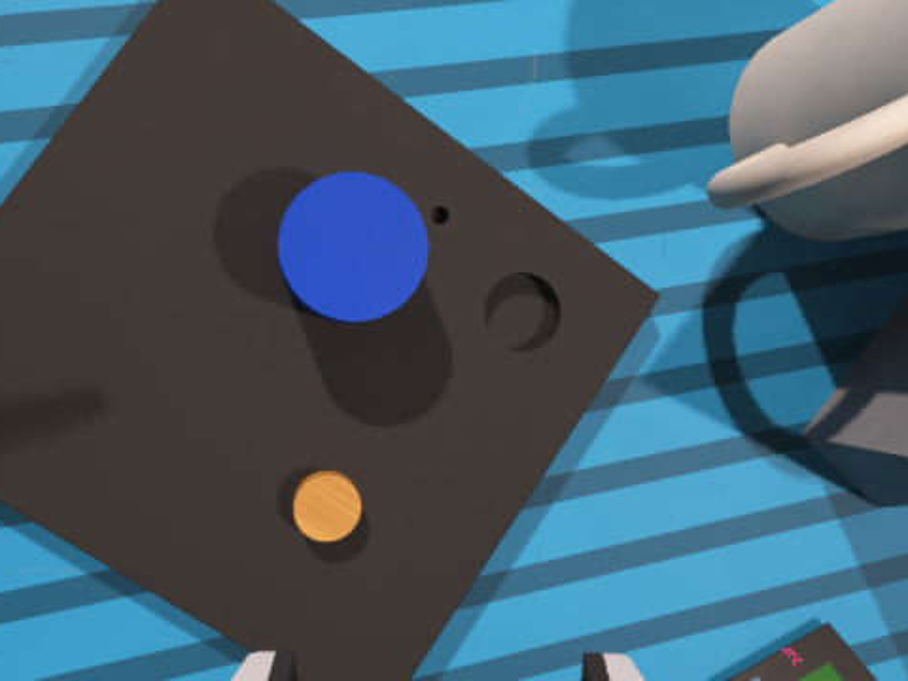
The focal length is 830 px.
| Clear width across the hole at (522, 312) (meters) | 0.023 |
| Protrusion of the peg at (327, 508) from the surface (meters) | 0.007 |
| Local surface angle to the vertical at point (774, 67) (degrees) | 0 |
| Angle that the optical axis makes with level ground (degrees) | 79 |
